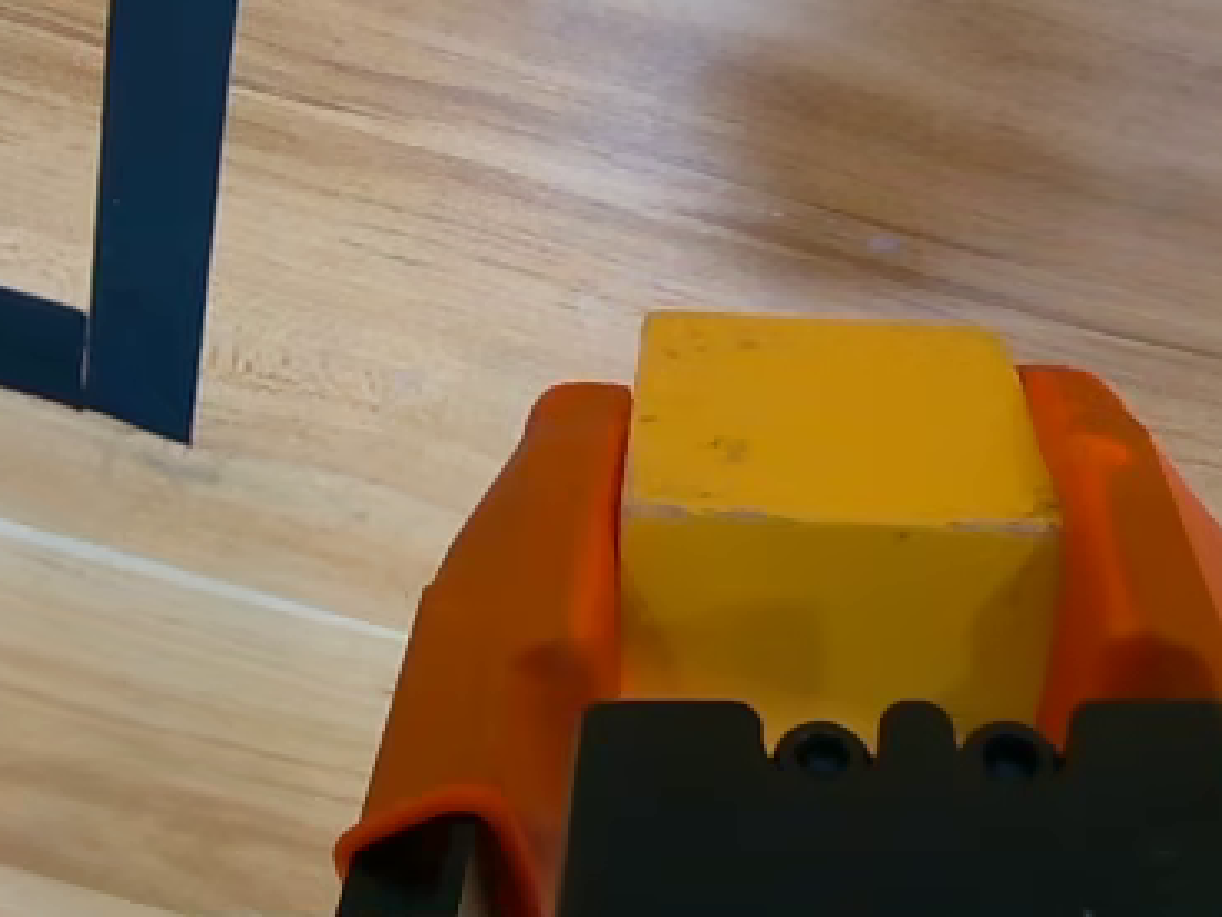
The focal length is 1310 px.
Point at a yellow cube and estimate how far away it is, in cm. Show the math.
Pixel: (838, 509)
Endpoints: (621, 521), (1056, 541)
Size in the image = sqrt((1056 - 621)^2 + (541 - 521)^2) = 435 px
Physical size: about 4.0 cm
Depth = focal length * physical size / size in the image = 1310 * 4.0 / 435 = 12.0 cm
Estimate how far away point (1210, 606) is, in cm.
10.5
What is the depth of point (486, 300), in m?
0.21
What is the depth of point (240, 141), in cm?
20.6
